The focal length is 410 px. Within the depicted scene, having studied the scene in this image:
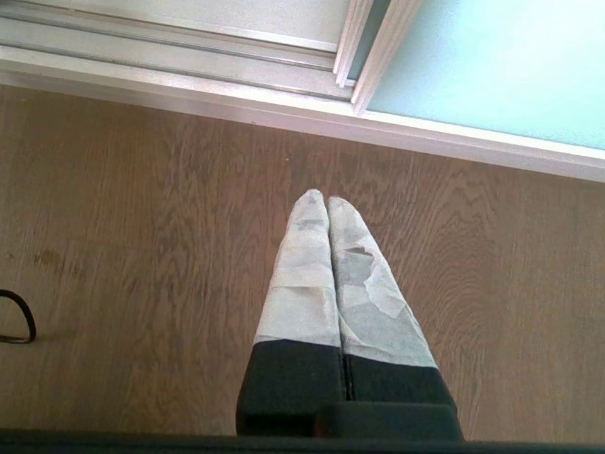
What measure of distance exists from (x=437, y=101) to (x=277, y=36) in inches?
9.68

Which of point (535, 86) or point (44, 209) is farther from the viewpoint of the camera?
point (44, 209)

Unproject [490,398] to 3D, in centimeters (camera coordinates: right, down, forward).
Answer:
(28.6, 26.2, 62.1)

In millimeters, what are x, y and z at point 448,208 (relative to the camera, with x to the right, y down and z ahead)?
(231, -29, 651)

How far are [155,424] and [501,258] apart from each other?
0.581 metres

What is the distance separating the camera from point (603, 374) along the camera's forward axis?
0.642 m

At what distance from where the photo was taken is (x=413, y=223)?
0.643 m

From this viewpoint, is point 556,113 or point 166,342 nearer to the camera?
point 556,113

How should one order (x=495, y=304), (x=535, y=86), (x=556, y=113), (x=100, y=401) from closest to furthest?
(x=535, y=86) → (x=556, y=113) → (x=100, y=401) → (x=495, y=304)

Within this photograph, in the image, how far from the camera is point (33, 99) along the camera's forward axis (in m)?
0.611

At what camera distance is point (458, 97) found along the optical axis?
1.627 ft

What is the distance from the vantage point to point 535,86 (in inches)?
17.77

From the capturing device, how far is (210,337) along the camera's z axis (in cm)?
59.3

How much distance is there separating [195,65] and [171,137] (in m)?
0.118

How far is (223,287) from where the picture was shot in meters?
0.604

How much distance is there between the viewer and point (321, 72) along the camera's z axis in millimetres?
582

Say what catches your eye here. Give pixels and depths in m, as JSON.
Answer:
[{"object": "floor", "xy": [133, 221], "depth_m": 0.603}, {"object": "door", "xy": [512, 75], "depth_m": 0.436}]

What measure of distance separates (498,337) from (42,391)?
0.687 m
